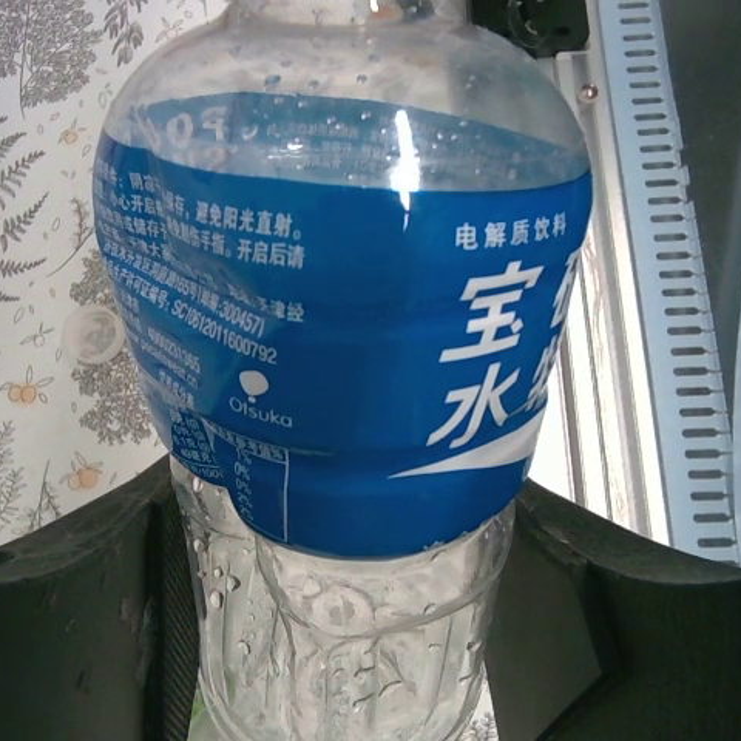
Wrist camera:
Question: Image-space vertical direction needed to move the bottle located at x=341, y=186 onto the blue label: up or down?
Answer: down

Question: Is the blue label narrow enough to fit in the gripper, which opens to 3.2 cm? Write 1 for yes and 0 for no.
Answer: 0

